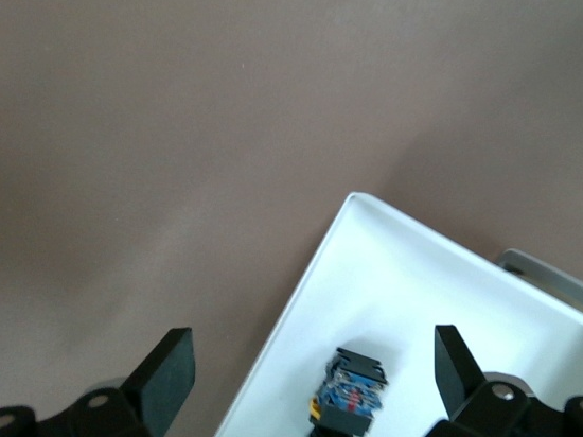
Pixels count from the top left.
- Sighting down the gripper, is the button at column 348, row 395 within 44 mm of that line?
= No
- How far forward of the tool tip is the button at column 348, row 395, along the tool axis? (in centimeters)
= 8.0
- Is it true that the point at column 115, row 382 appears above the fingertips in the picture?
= No
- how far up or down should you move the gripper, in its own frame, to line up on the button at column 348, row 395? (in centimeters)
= down by 8.1
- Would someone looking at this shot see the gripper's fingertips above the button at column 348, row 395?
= Yes
